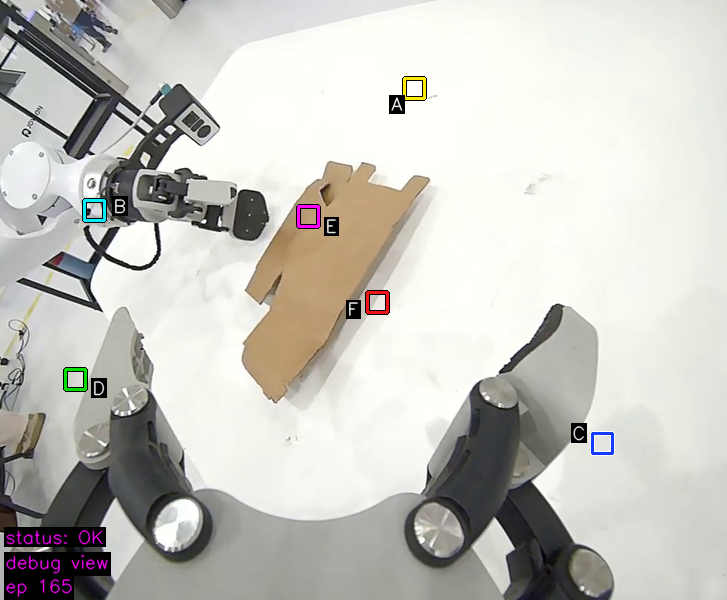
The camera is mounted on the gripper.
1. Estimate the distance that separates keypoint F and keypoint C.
17.8 centimetres
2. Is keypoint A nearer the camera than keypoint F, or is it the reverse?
Keypoint F
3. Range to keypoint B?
33.7 centimetres
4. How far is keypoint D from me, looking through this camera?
201.8 centimetres
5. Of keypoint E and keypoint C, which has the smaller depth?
Keypoint C
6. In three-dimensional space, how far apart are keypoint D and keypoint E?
246.8 centimetres
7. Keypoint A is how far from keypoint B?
36.6 centimetres
